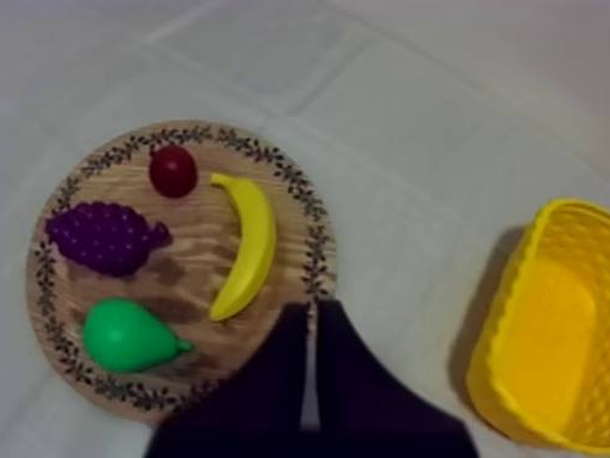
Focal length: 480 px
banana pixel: column 246, row 244
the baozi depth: Can't see any baozi.
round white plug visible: False.
